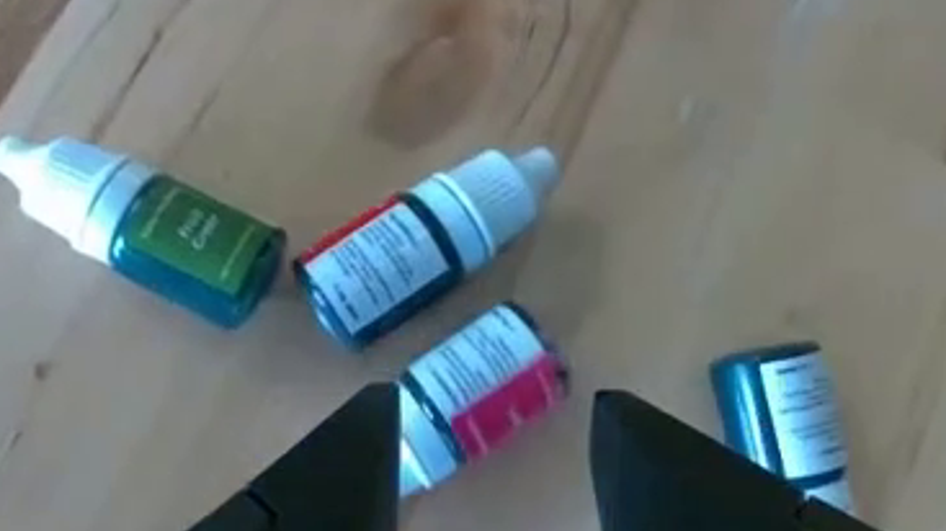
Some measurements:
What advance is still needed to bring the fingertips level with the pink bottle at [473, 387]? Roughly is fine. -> Close to 0.02 m.
